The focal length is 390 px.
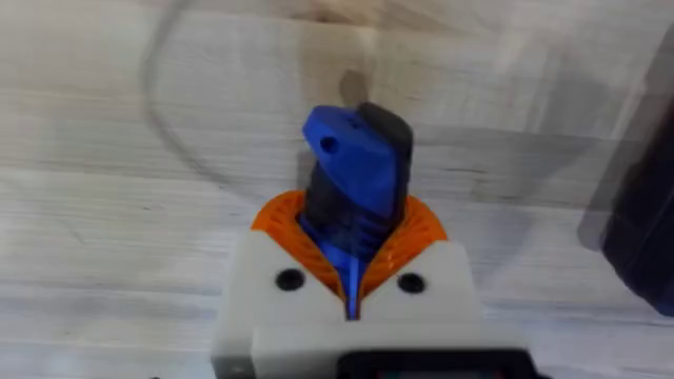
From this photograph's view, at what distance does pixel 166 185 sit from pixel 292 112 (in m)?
0.090

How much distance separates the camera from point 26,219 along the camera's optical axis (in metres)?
0.240

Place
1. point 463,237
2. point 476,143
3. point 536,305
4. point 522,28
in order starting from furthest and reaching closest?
point 536,305 → point 463,237 → point 476,143 → point 522,28

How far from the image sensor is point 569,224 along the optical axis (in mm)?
248

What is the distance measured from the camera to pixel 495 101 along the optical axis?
0.212m

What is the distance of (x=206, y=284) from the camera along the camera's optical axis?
10.44 inches

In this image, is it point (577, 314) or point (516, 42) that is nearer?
point (516, 42)

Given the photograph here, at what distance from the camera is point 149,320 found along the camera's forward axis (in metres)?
0.279

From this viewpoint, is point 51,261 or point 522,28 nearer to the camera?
point 522,28

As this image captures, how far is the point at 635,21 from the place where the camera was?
19.5 centimetres

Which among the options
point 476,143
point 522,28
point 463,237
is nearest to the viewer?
point 522,28

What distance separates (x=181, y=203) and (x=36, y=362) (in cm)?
19.3

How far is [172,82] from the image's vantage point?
0.204 metres

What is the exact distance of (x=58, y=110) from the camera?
0.688ft

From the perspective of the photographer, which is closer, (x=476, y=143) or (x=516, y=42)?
(x=516, y=42)

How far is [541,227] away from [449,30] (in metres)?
0.142

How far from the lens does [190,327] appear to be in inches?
11.12

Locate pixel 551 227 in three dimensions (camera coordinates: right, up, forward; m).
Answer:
(0.136, -0.029, 0.250)

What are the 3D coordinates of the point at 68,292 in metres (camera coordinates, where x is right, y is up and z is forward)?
(-0.188, -0.075, 0.266)

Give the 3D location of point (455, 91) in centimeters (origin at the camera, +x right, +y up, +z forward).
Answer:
(6.2, 5.0, 20.9)

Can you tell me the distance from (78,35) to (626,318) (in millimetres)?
396

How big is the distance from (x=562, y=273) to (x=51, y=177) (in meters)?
0.334

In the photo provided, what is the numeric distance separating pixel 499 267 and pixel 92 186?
0.872ft
